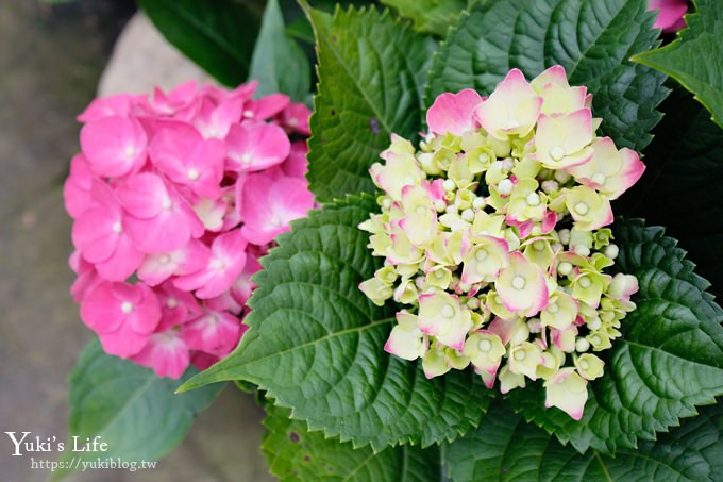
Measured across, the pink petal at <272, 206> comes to 1.5 inches.
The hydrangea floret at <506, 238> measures 4.9 inches across.
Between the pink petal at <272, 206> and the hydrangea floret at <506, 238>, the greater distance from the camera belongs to the pink petal.
